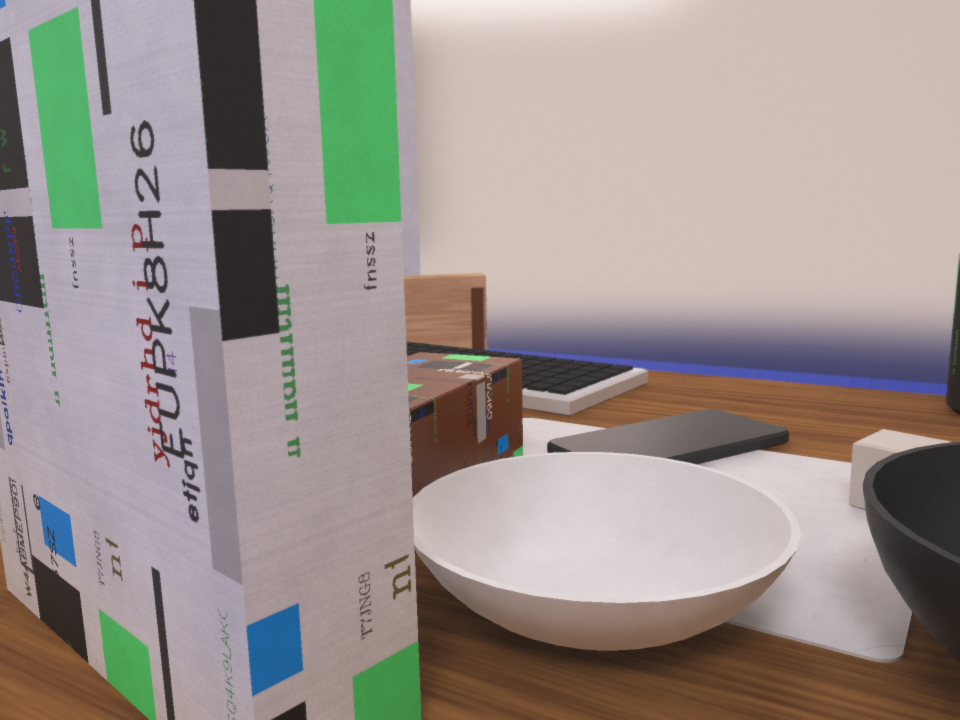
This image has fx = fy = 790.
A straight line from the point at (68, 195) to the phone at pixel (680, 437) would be 37 centimeters long.
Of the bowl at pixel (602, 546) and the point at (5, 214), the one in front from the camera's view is the point at (5, 214).
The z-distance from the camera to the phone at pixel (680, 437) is 49 centimeters.
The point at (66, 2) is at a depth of 20 centimeters.
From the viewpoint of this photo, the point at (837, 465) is 45 centimeters away.
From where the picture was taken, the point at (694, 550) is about 32 centimeters away.
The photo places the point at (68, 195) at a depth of 22 centimeters.
